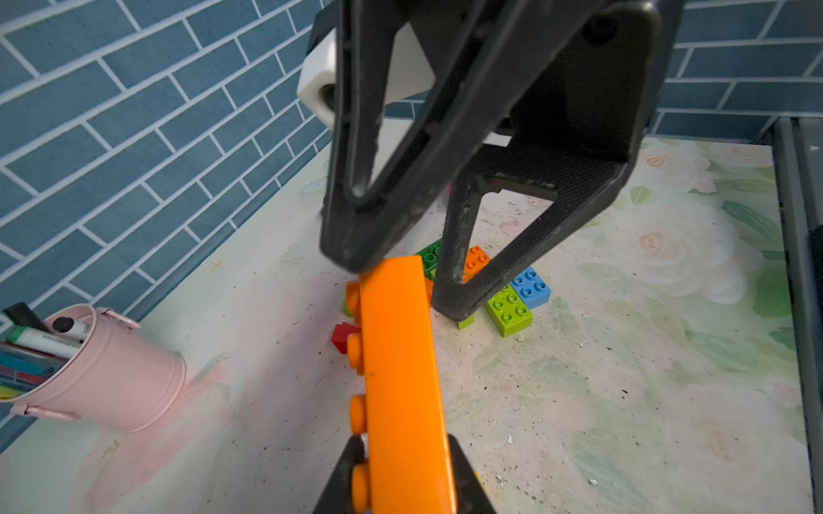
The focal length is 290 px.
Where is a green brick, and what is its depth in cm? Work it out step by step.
Pixel: (507, 309)
Edge pixels: (494, 322), (522, 301)
Size in the image = sqrt((522 - 494)^2 + (322 - 301)^2) = 35 px
Physical size ≈ 3.7 cm
Depth = focal length * physical size / size in the image = 290 * 3.7 / 35 = 30.7 cm
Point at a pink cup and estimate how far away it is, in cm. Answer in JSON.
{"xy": [118, 384], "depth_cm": 29.3}
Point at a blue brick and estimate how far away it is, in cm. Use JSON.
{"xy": [155, 100], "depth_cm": 40.1}
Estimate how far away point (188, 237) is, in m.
0.49
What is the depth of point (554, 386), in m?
0.27
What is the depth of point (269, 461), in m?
0.28
